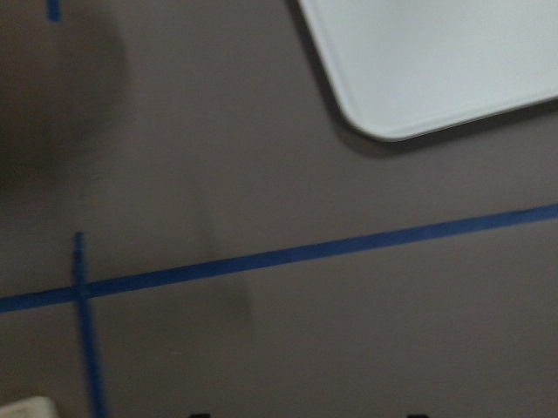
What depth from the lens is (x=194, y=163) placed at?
28.2 cm

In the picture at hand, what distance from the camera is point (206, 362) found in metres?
0.252

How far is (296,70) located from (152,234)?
0.514 feet

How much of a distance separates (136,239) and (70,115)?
103 millimetres

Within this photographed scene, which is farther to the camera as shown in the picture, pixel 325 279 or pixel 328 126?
pixel 328 126

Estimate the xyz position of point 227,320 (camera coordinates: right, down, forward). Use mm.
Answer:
(-33, 70, 259)

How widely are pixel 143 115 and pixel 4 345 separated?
6.85 inches

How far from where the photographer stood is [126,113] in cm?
28.8

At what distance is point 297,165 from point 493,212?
13.8 centimetres

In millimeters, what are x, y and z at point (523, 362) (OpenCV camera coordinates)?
(154, 96, 255)

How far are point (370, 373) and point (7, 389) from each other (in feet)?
0.734

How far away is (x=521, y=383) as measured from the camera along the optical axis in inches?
9.92

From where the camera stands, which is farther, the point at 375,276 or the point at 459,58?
the point at 459,58

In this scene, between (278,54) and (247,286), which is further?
(278,54)

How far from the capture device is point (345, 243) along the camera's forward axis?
0.891 feet

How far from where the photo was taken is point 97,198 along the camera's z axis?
276 millimetres

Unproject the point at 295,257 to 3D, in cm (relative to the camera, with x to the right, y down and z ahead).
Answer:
(1.0, 3.1, 26.9)

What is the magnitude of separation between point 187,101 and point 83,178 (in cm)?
9.0

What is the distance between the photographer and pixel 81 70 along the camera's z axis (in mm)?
294

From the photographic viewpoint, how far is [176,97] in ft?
0.959

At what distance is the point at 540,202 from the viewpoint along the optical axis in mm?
280
